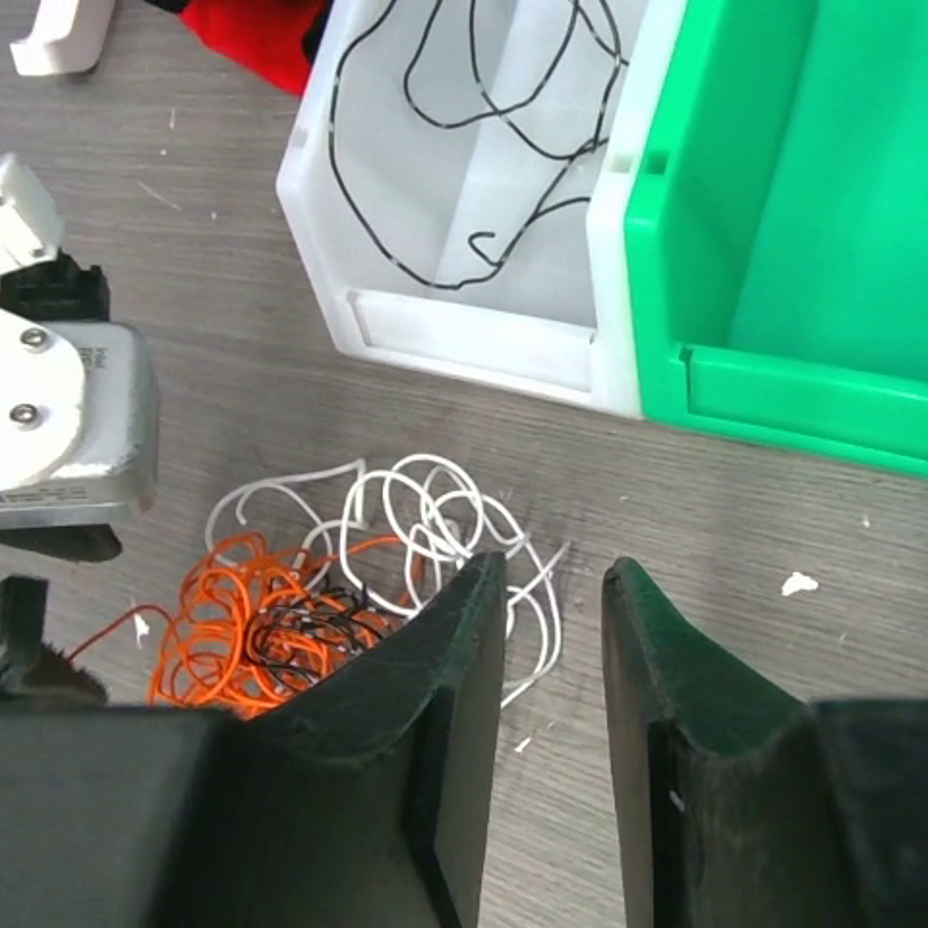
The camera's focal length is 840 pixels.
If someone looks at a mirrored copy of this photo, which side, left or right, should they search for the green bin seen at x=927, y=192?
left
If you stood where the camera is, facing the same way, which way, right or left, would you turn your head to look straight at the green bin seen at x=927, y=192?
right
